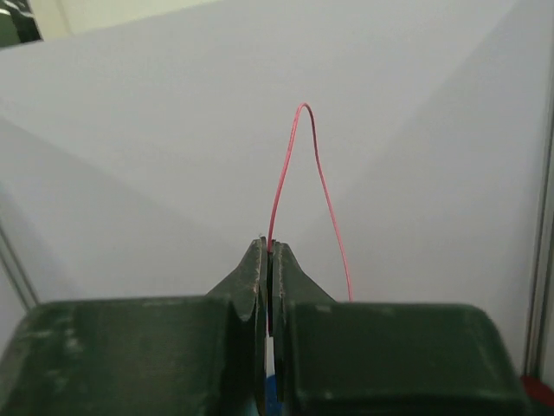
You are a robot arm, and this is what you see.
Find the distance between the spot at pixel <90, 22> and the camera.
The depth at the spot at pixel <90, 22> is 122.6 cm.
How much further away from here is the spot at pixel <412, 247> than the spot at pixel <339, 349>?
The additional distance from the camera to the spot at pixel <412, 247>, beyond the spot at pixel <339, 349>, is 69.6 cm.
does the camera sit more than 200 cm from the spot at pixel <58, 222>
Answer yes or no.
No
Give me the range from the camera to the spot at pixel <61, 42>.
The z-distance from the camera to the spot at pixel <61, 42> is 63.9 cm.
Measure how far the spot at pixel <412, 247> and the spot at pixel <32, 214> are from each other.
The Euclidean distance from the spot at pixel <412, 247> to the spot at pixel <32, 214> measures 86.4 cm.
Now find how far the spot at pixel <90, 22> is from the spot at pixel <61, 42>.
The distance of the spot at pixel <61, 42> from the spot at pixel <90, 22> is about 74.3 cm.
